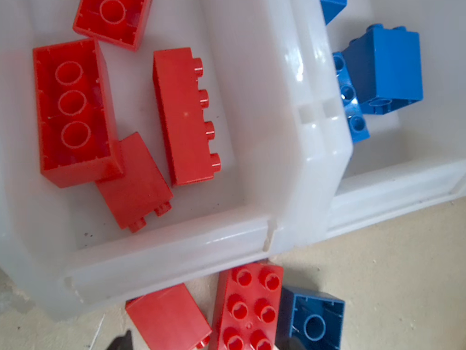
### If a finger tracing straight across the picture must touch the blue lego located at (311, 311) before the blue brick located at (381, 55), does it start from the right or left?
Left

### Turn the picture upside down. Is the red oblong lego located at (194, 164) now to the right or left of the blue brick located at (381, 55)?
Right

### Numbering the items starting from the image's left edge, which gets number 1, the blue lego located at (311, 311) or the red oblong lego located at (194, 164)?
The red oblong lego

